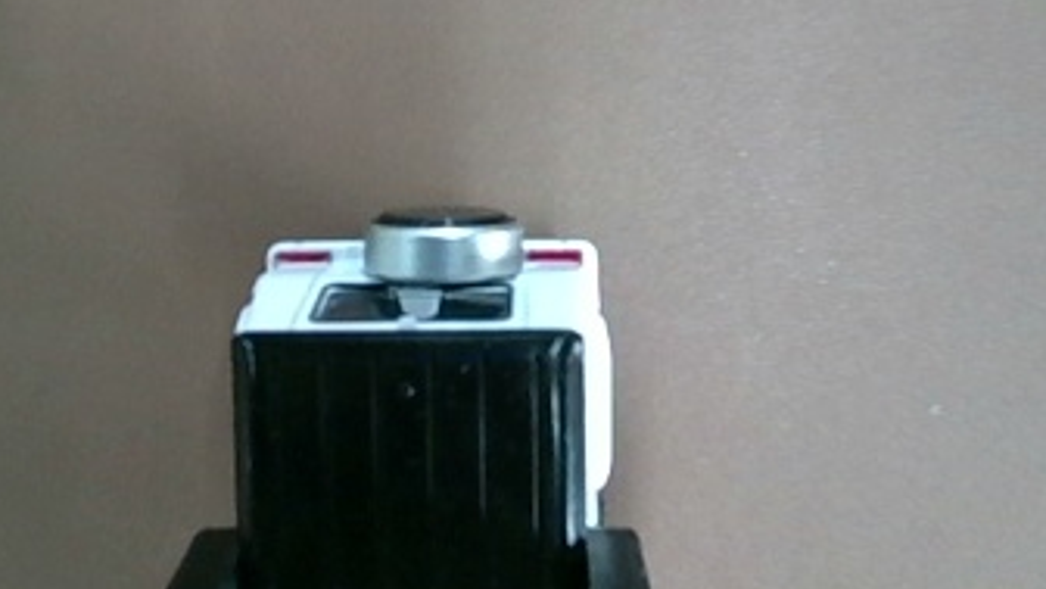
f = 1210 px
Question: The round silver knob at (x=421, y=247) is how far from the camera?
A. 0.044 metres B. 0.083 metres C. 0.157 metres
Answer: C

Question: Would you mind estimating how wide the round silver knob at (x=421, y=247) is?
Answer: 0.011 metres

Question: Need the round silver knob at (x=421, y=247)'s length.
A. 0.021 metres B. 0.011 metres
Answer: A

